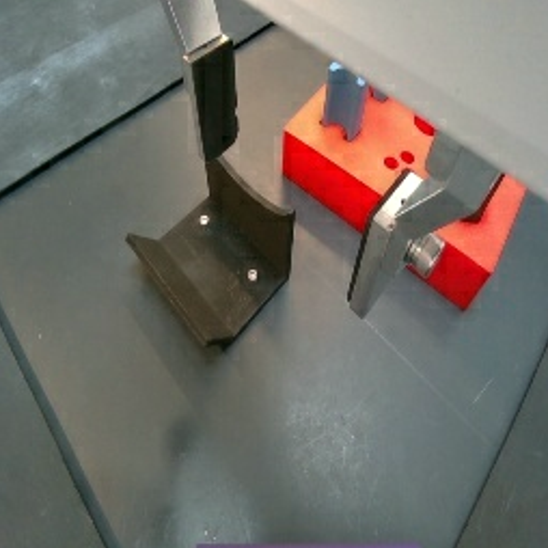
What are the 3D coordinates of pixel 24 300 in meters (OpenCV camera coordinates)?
(-0.246, 0.020, 0.325)

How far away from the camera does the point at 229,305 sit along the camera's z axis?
1.052 feet

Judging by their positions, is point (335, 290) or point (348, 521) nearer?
point (348, 521)

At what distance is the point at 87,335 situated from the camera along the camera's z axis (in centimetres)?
31.1

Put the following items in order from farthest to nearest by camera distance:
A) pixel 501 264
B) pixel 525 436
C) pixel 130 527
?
pixel 501 264 > pixel 525 436 > pixel 130 527

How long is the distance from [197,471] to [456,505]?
0.20 m

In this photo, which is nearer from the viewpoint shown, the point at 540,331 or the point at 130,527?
the point at 130,527

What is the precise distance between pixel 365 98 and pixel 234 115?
0.22m

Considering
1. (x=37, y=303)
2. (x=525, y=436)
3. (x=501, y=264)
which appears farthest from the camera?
(x=501, y=264)

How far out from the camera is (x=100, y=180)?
39.8 cm

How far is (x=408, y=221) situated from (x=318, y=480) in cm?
20.9

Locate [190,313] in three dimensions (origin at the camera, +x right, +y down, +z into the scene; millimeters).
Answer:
(-71, 25, 286)

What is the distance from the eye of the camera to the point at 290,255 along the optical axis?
320 mm

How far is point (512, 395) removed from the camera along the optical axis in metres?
0.30

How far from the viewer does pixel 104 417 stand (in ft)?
0.92

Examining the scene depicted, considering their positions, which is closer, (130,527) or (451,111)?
(451,111)

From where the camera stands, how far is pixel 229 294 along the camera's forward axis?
0.33 m

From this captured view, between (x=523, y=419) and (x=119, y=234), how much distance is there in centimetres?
40.1

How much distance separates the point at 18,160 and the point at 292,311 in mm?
346

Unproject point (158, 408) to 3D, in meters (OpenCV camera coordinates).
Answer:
(-0.098, 0.086, 0.283)

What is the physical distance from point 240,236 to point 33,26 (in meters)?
0.32

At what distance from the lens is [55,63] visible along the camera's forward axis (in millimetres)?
403

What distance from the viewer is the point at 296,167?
0.39 metres
